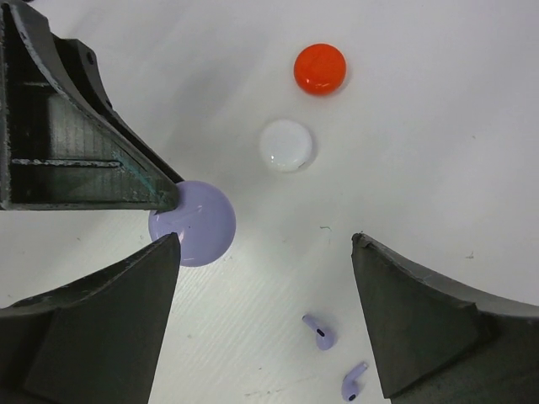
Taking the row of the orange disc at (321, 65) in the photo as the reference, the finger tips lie below it.
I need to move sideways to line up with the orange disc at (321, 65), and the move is 50 mm to the right.
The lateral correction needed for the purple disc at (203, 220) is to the left.
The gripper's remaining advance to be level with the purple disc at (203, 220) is 25 mm.
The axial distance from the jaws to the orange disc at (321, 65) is 208 mm.
